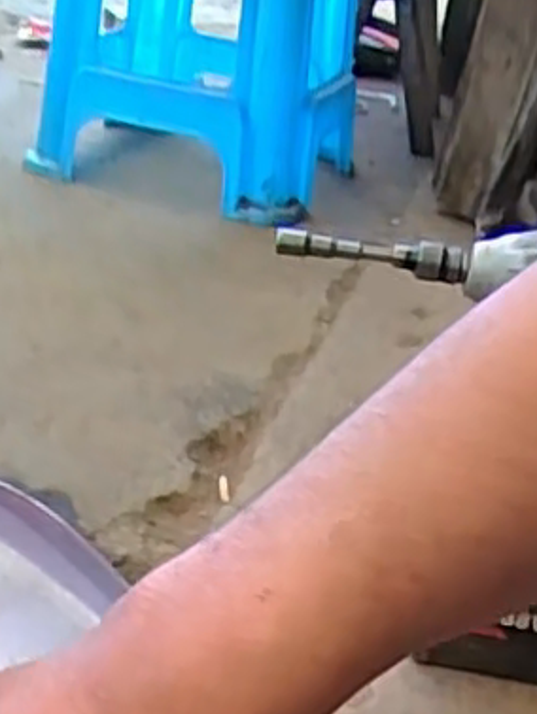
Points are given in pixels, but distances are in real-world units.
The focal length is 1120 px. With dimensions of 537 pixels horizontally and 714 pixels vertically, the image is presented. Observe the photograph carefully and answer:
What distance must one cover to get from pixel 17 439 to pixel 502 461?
692mm

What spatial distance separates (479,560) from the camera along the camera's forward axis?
0.294m

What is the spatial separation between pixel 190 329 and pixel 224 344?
1.99 inches

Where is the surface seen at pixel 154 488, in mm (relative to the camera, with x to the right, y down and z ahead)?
(-92, 106, 890)

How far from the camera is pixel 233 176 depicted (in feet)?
5.051

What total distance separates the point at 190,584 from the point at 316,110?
1422mm

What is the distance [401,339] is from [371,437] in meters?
0.933

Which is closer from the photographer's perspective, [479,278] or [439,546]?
[439,546]

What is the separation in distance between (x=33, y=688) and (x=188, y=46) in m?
1.639

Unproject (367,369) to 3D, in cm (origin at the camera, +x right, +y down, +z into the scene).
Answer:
(10.0, 1.4, 113.8)

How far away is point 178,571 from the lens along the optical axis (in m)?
0.305

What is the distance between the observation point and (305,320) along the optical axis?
1.249m

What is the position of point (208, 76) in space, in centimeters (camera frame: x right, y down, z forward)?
(-9.7, -44.7, 185.4)

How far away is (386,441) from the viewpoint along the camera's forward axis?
0.299m

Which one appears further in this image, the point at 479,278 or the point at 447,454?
the point at 479,278

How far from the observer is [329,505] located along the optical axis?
0.978 feet

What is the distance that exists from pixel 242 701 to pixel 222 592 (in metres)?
0.029

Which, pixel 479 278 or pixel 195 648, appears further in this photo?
pixel 479 278

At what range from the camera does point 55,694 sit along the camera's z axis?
298 mm

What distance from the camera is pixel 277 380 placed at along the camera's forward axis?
1101 mm

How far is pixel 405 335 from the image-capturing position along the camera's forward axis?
123.1 cm
